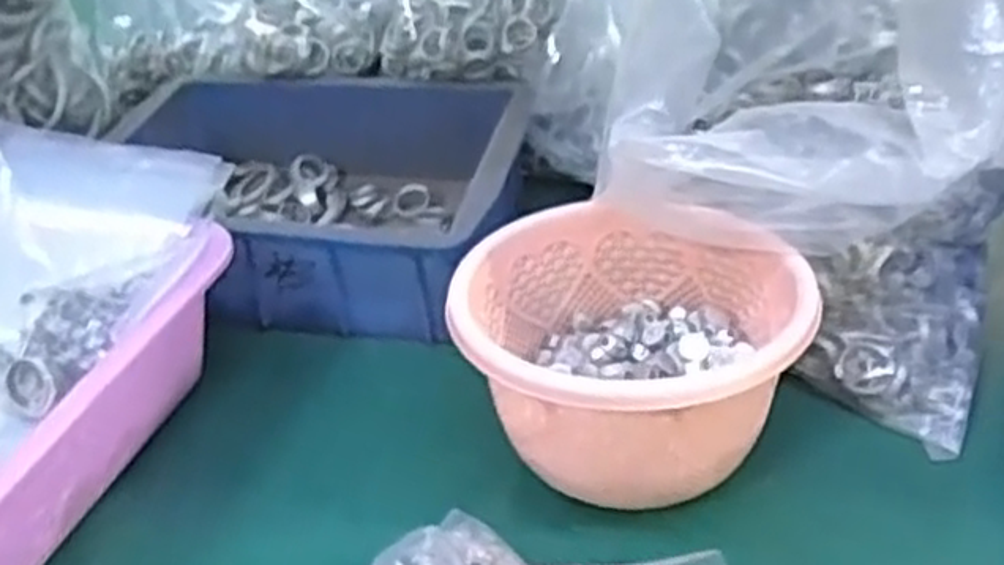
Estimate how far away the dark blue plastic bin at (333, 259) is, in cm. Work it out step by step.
Edges: (109, 138), (518, 155)
Actual span ≈ 24.5 cm
Span in the image = √((518 - 109)² + (155 - 138)²) = 409 px
Focal length ≈ 1060 px
Distance from the camera = focal length · actual span / span in the image = 1060 · 24.5 / 409 = 63.5 cm
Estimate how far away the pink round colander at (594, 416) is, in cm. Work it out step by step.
Edges: (445, 316), (821, 316)
Actual span ≈ 16.7 cm
Span in the image = 821 - 445 = 376 px
Distance from the camera = focal length · actual span / span in the image = 1060 · 16.7 / 376 = 47.1 cm
